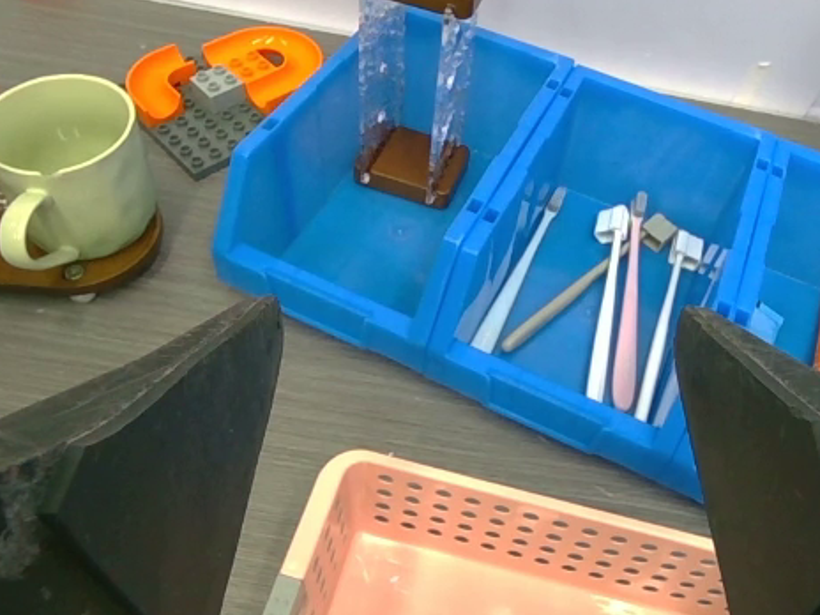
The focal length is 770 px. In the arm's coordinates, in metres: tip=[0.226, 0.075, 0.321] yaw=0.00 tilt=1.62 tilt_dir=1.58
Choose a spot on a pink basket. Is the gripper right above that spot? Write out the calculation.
Pink basket: pixel (493, 557)
Going straight down, the gripper lands: below the image
Gap right in the image ≈ 0.040 m
Gap up in the image ≈ 0.061 m
Image right, in the arm's axes = (cos(yaw), sin(yaw)) = (cos(0.00), sin(0.00)) = (1.000, 0.000)
Image up, in the arm's axes = (-sin(yaw), cos(yaw)) = (0.000, 1.000)
Move = gap right · image right + gap up · image up = 0.040 · (1.000, 0.000) + 0.061 · (0.000, 1.000) = (0.040, 0.061) m
New position = tip + move = (0.226, 0.075) + (0.040, 0.061) = (0.266, 0.136) m
Distance to move = √(0.040² + 0.061²) = 0.073 m
Lined up (within 0.02 m)? 0.073 ≥ 0.02, so no
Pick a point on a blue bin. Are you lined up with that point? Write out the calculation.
Blue bin: pixel (336, 292)
Going straight down, the gripper lands: below the image
Gap right in the image ≈ -0.062 m
Gap up in the image ≈ 0.198 m
Image right, in the arm's axes = (cos(yaw), sin(yaw)) = (cos(0.00), sin(0.00)) = (1.000, 0.000)
Image up, in the arm's axes = (-sin(yaw), cos(yaw)) = (0.000, 1.000)
Move = gap right · image right + gap up · image up = -0.062 · (1.000, 0.000) + 0.198 · (0.000, 1.000) = (-0.062, 0.198) m
New position = tip + move = (0.226, 0.075) + (-0.062, 0.198) = (0.164, 0.273) m
Distance to move = √((-0.062)² + 0.198²) = 0.207 m
Lined up (within 0.02 m)? 0.207 ≥ 0.02, so no
